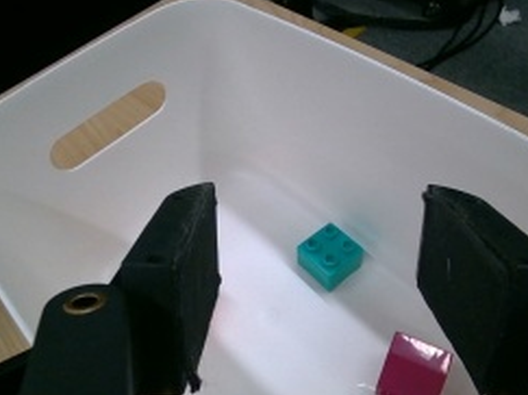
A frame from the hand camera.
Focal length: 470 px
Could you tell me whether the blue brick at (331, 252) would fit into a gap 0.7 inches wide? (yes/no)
no

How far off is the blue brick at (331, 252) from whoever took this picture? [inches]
12

